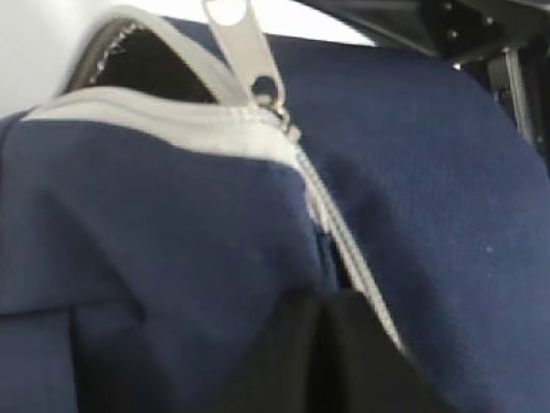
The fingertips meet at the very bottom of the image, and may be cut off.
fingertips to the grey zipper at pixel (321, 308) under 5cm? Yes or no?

yes

